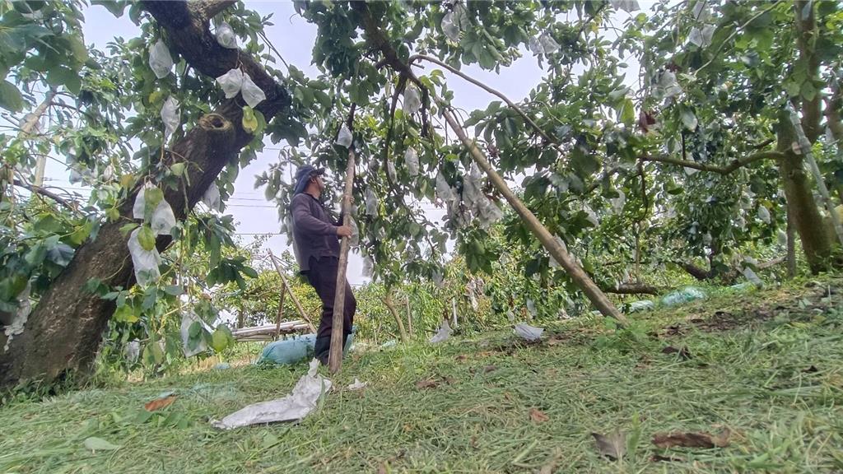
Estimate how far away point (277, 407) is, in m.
1.25
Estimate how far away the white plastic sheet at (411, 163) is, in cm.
241.8
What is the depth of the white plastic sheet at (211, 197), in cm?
223.1
